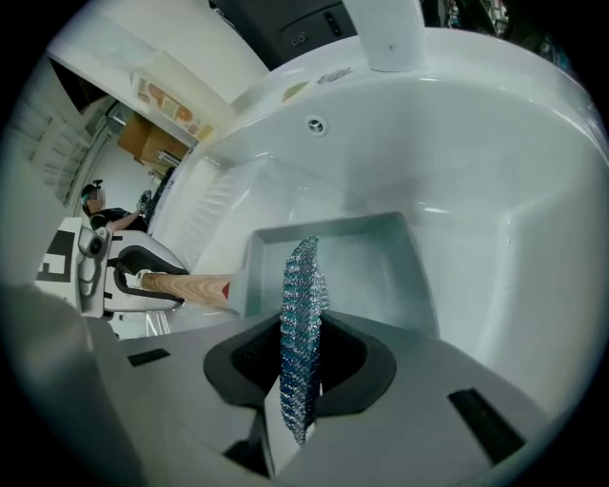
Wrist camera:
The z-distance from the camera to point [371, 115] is 99 millimeters.
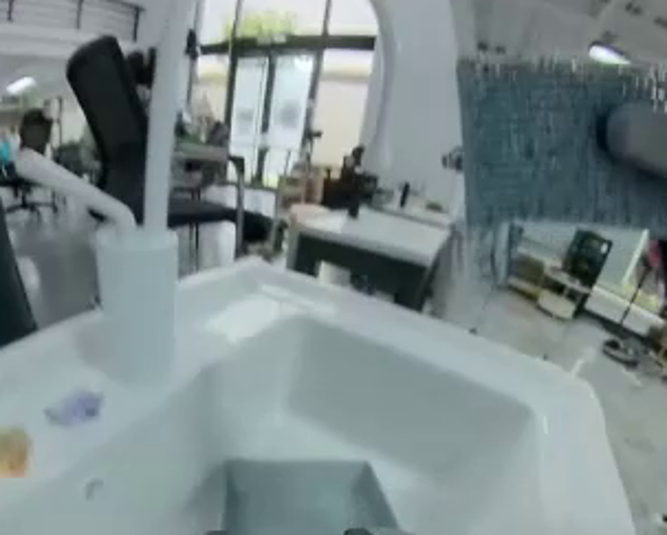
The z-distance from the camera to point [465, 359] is 349 millimeters.
